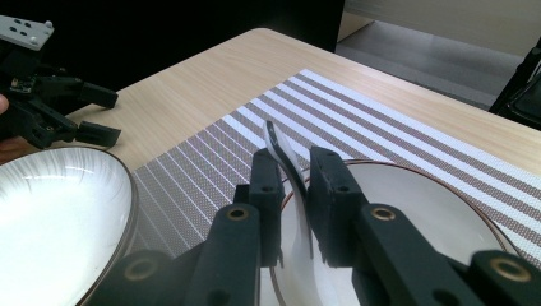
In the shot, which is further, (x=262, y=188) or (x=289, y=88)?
(x=289, y=88)

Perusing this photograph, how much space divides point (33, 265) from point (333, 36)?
1.374 m

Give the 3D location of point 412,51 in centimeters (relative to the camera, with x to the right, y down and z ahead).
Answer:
(86.4, -60.8, 166.4)

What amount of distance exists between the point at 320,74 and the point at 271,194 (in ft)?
1.120

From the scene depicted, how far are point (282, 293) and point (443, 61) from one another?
1.822 meters

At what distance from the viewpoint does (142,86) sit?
0.407 metres

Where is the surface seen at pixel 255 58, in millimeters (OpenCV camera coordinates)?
(-22, -148, 436)

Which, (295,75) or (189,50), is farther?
(189,50)

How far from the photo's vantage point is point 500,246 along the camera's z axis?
133 millimetres

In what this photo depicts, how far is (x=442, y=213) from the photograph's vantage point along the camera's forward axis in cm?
16.1

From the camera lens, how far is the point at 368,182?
0.180m

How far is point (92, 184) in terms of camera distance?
0.851 feet

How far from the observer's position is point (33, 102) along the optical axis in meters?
0.269

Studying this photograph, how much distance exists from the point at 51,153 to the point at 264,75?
26.6 centimetres

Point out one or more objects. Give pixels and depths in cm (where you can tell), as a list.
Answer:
- white plate (414, 211): 17.1 cm
- small white dish (326, 283)

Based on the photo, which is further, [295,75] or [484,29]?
[484,29]

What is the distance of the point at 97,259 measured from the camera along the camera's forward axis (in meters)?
0.214

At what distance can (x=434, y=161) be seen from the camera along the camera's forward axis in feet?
0.876
